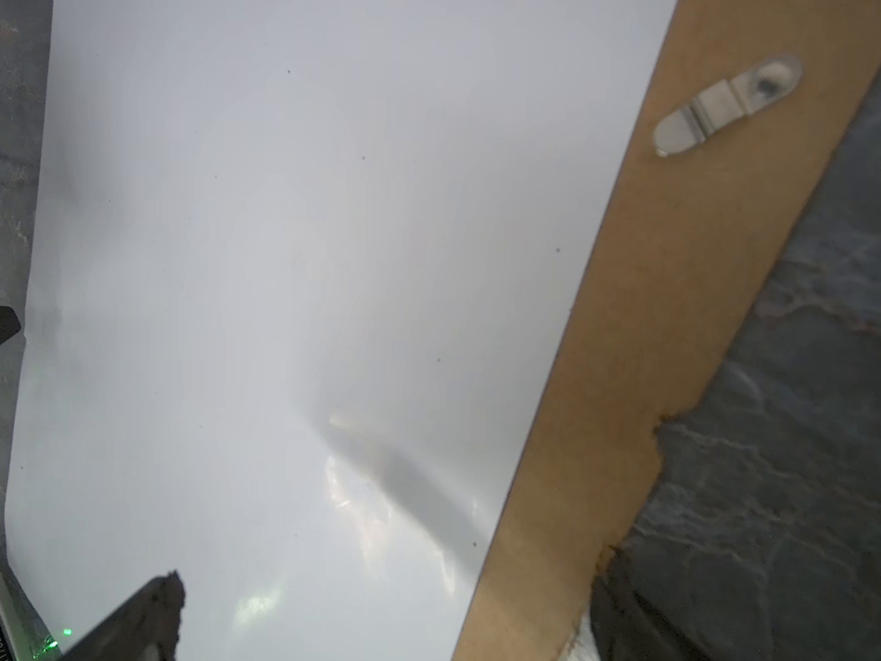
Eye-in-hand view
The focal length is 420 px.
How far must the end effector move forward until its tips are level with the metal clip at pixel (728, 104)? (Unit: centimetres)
3.0 centimetres
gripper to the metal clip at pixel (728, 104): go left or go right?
right
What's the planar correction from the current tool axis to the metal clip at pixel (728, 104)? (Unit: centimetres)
right: 6.7 centimetres, then up: 9.2 centimetres
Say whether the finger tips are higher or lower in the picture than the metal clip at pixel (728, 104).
lower
